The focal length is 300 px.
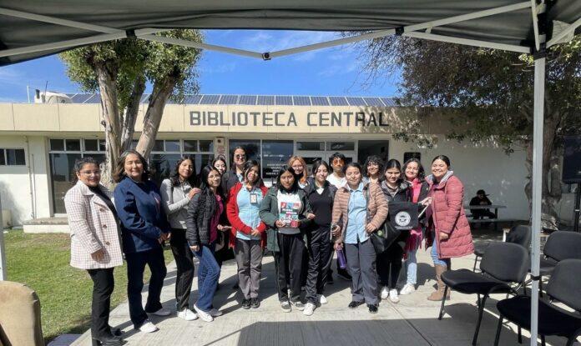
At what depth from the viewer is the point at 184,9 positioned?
2.04 m

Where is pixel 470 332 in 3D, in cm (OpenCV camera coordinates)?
(185, 164, 313)

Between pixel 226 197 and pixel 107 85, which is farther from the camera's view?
pixel 107 85

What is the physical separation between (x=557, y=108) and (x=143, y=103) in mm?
10868

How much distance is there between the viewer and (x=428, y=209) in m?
4.06

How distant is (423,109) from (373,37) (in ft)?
23.8

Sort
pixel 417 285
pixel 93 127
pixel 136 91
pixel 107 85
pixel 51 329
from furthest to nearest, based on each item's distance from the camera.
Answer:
pixel 93 127 → pixel 136 91 → pixel 107 85 → pixel 417 285 → pixel 51 329

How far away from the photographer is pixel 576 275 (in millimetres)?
2557

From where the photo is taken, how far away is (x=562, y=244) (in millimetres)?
3836

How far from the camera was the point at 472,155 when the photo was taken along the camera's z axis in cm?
1009

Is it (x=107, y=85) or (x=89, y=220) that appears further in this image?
(x=107, y=85)

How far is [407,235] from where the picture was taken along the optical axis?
3938mm

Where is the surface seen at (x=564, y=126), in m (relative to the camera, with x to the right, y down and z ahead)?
(6.84, -1.17, 7.59)

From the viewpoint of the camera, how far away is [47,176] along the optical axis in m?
10.5

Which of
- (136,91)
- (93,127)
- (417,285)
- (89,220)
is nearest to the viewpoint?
(89,220)

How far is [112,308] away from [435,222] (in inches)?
164

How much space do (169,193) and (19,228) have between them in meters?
10.2

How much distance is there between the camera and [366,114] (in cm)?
930

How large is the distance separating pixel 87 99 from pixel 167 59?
24.1ft

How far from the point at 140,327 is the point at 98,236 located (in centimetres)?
108

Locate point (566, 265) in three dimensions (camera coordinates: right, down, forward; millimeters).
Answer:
(2399, 806, 2645)

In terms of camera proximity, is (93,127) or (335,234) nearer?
(335,234)

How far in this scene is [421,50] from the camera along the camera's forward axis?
22.2ft
